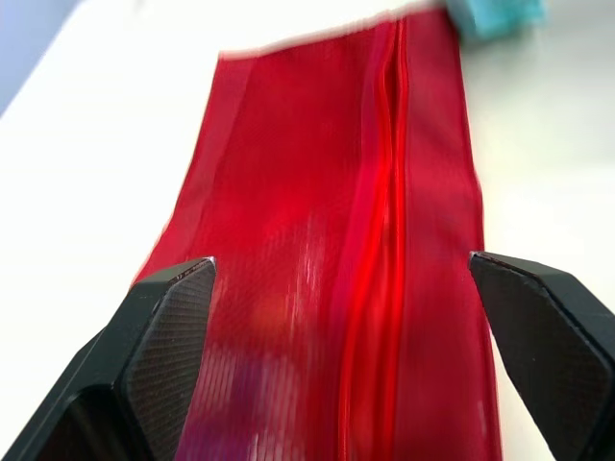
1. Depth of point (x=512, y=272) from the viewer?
around 8.1 cm
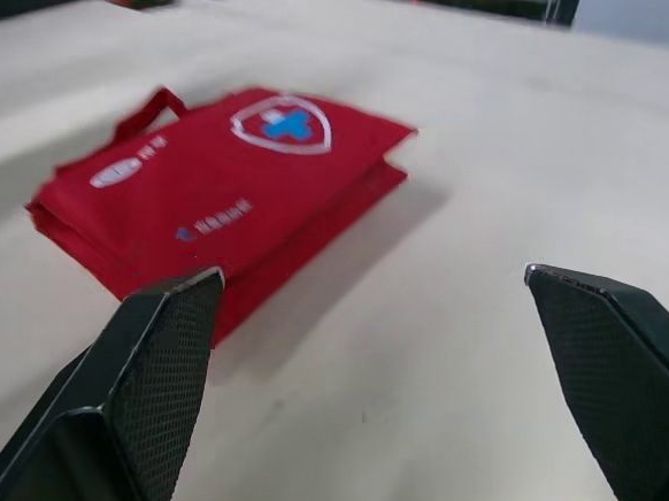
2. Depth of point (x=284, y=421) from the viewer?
around 18.0 cm
